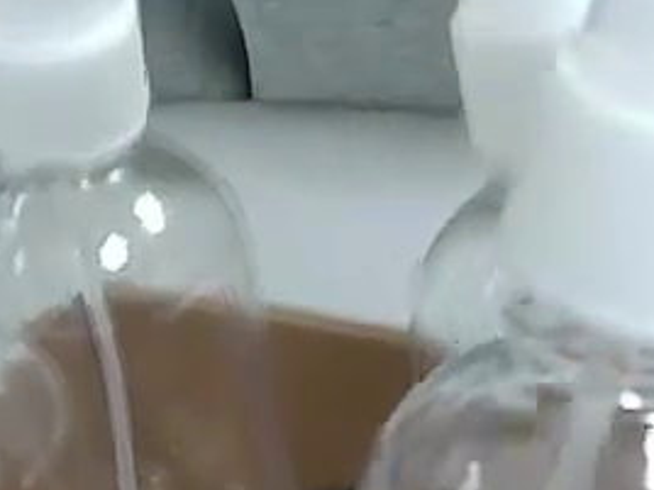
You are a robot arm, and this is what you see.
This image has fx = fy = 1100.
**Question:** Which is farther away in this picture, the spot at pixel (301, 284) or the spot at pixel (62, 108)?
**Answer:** The spot at pixel (301, 284) is further.

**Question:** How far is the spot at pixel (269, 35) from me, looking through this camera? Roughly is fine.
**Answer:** Around 40 centimeters.

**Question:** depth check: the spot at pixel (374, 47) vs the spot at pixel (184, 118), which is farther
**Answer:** The spot at pixel (184, 118) is the farther one.

